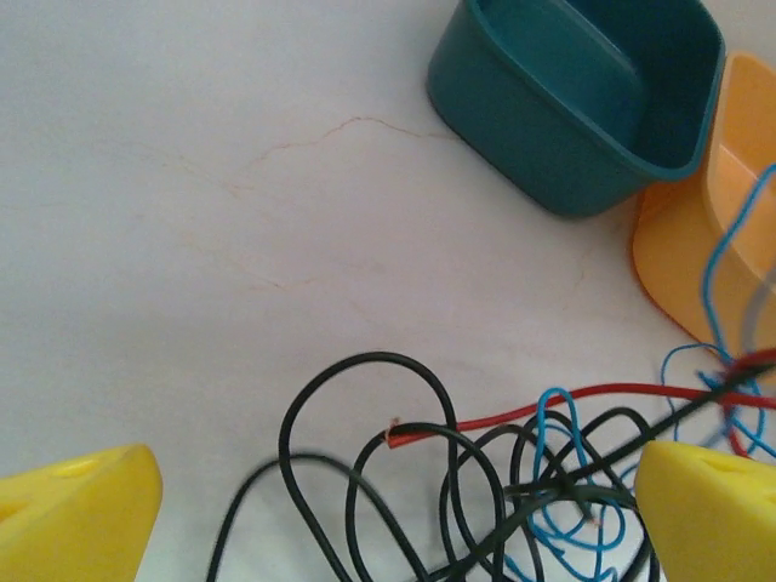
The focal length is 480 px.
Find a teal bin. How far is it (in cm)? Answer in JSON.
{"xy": [586, 97], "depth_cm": 35.8}
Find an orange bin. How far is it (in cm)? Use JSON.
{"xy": [685, 217], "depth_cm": 26.3}
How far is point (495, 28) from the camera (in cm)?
34.3
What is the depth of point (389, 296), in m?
0.220
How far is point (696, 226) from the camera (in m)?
0.255
